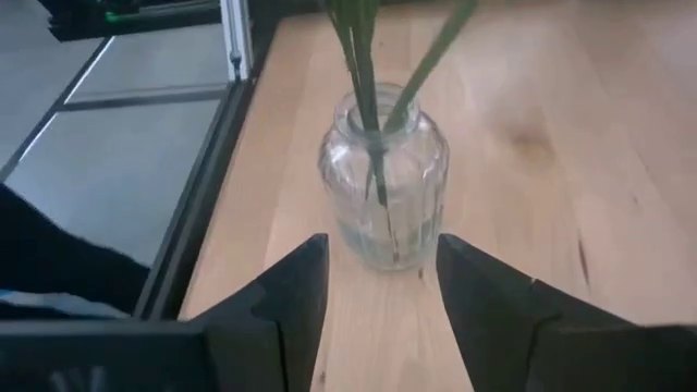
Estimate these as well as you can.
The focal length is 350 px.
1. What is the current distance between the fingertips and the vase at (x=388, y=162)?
51 mm.
